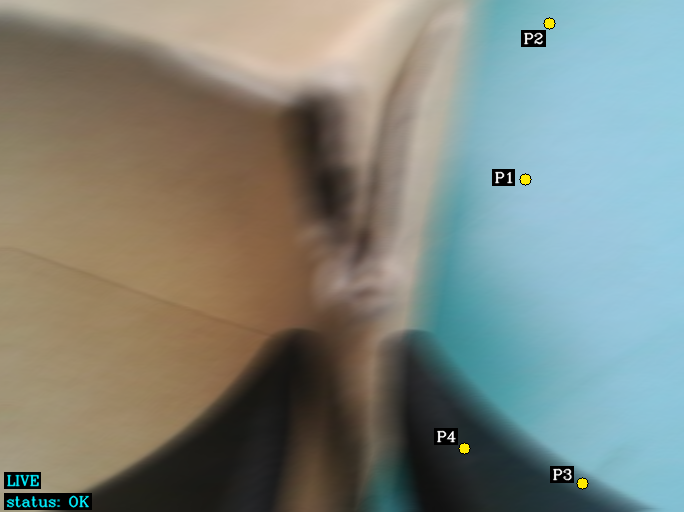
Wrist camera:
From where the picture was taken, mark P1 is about 0.241 metres away.
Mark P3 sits 0.067 metres from the camera.
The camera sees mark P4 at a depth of 0.075 metres.
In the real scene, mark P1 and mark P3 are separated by 0.191 metres, point to point.
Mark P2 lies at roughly 0.242 metres from the camera.
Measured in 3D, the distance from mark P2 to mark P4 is 0.223 metres.
